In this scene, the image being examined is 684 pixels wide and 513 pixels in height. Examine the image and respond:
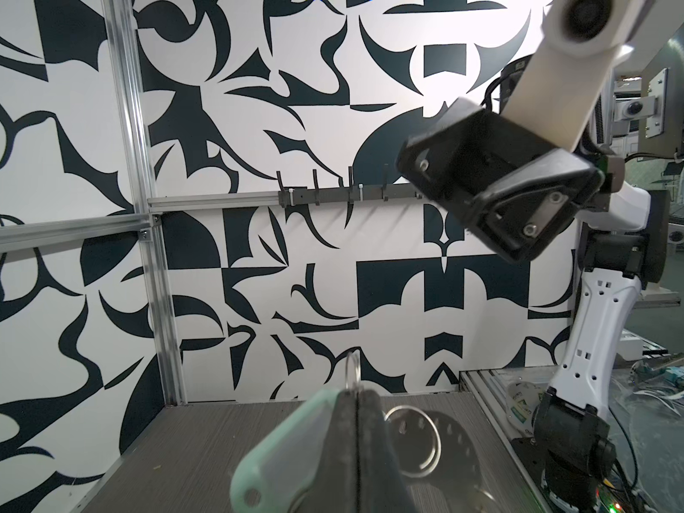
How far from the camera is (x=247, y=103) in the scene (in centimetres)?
63.2

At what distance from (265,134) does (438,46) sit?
0.419m

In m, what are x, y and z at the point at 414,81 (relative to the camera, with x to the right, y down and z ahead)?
(0.161, -0.362, 0.612)

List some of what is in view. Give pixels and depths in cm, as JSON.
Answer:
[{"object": "keys", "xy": [273, 443], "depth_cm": 8.9}]

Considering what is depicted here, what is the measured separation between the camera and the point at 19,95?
436mm

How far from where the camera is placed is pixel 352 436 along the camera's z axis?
2.91 inches

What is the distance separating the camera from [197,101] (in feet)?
2.082

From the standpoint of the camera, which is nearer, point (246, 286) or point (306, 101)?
point (306, 101)

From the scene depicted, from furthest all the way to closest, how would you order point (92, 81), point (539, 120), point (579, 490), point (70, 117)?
point (92, 81) → point (70, 117) → point (579, 490) → point (539, 120)

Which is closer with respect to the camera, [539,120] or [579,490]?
[539,120]

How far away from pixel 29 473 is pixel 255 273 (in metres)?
0.436

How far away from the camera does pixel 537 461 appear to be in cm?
47.7

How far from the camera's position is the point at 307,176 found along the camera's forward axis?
0.656m

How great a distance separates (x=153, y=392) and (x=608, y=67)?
889 mm

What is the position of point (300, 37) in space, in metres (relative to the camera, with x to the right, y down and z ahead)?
(-0.089, -0.441, 0.603)

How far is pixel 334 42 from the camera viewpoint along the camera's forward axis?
60.3 cm

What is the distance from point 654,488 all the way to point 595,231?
1.257ft

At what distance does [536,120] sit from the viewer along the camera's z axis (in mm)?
177
